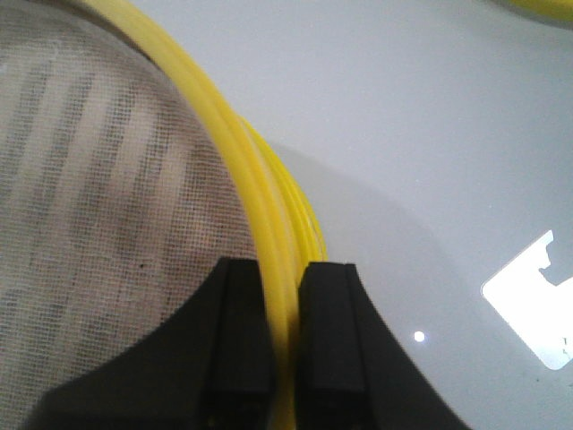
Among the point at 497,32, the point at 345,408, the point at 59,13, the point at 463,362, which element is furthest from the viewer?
the point at 497,32

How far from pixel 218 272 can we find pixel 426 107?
0.17 m

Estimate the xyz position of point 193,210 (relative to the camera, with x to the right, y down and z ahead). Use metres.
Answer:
(-0.030, 0.005, 0.139)

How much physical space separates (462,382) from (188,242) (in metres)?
0.16

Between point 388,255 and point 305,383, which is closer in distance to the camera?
point 305,383

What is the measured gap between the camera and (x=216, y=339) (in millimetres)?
81

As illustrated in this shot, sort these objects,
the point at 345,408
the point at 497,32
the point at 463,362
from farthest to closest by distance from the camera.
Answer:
the point at 497,32 > the point at 463,362 > the point at 345,408

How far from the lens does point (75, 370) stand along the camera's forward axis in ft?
0.45

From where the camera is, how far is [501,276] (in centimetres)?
21.9

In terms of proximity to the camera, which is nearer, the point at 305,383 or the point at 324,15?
the point at 305,383

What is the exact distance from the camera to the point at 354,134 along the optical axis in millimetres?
238

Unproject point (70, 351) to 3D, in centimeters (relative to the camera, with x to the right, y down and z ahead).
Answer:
(-6.8, 4.9, 13.9)

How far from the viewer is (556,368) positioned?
0.21m

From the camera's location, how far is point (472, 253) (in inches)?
8.75

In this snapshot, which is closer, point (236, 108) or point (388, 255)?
point (388, 255)

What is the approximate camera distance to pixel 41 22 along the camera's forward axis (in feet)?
0.45

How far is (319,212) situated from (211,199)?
105 mm

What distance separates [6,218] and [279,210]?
0.10 m

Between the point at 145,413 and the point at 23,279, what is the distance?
0.349 feet

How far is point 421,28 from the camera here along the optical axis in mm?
242

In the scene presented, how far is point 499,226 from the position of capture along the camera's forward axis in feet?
0.73

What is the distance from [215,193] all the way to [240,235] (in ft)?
0.05

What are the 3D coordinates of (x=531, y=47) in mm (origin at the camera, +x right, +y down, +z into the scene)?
(129, -78, 233)
